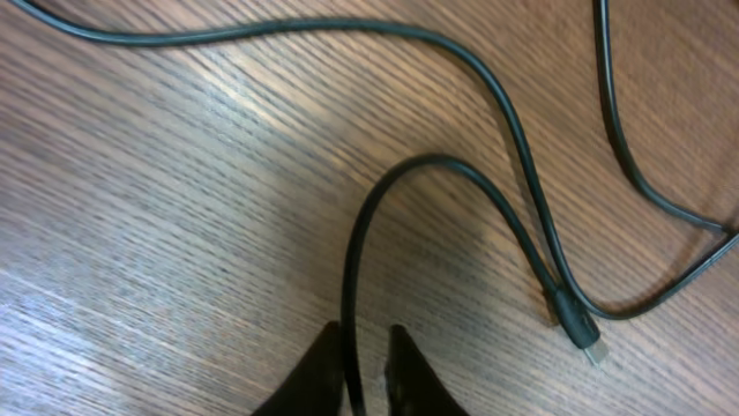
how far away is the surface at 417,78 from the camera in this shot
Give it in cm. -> Estimated at 11.4 centimeters.
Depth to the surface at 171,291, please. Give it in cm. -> It's roughly 11.2 centimeters from the lens.
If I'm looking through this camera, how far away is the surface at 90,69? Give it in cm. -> 10.0 centimeters or so.
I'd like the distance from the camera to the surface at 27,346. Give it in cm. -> I'd say 10.8 centimeters.
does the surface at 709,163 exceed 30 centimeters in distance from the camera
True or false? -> False
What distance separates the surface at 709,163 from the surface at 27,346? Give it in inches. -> Around 9.1 inches, point to point.
